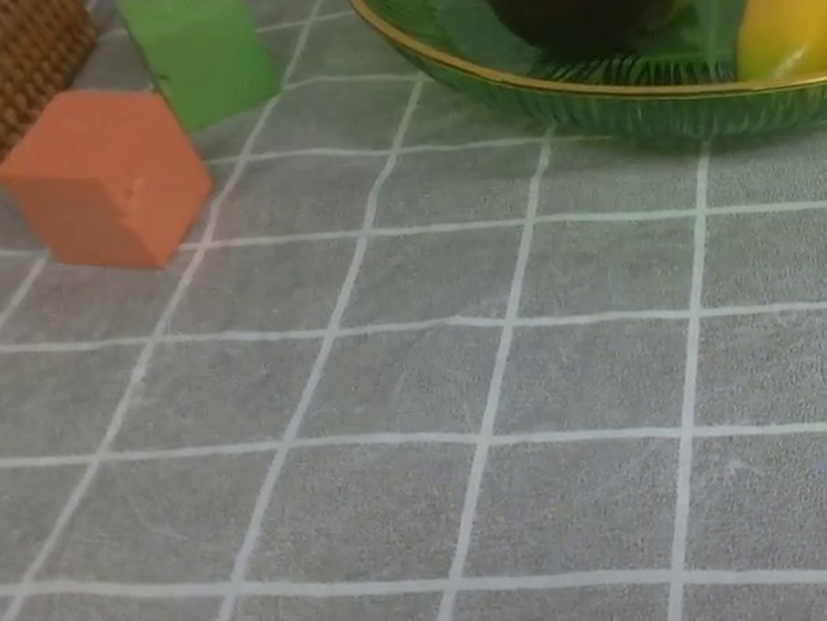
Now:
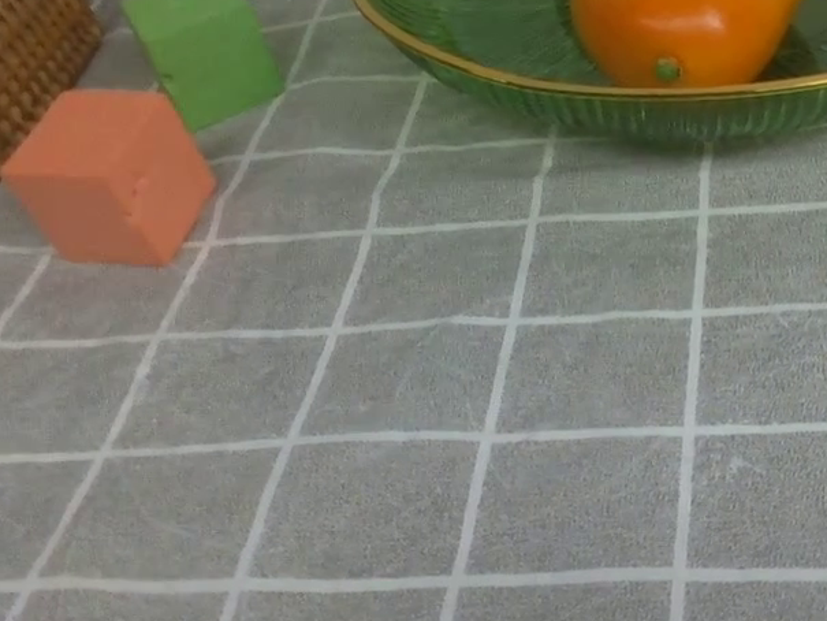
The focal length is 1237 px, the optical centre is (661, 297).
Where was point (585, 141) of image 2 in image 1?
[582, 140]
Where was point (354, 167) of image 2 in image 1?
[350, 168]
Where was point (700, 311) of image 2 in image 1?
[698, 311]
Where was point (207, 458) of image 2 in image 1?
[202, 461]
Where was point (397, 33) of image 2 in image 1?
[392, 33]
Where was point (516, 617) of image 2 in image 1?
[513, 620]
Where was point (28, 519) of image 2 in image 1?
[23, 523]
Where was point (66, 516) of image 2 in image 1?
[61, 520]
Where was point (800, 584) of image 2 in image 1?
[798, 586]
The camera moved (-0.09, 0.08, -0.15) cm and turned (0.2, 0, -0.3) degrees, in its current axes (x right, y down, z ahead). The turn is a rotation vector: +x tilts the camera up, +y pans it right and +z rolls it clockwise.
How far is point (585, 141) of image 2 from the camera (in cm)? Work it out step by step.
Same point in image 1: (582, 140)
Lens distortion: small
Corrected for the turn = (582, 140) rotated by (-0.2, 0, 0.3) degrees = (583, 144)
Shift in y = 144 - 141 = 3 px, too small to triangulate
Depth: about 37.9 cm
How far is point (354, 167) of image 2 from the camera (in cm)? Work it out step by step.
Same point in image 1: (350, 168)
Lens distortion: small
Corrected for the turn = (350, 168) rotated by (-0.2, 0, 0.3) degrees = (351, 171)
Shift in y = 171 - 167 = 4 px, too small to triangulate
Depth: about 38.4 cm
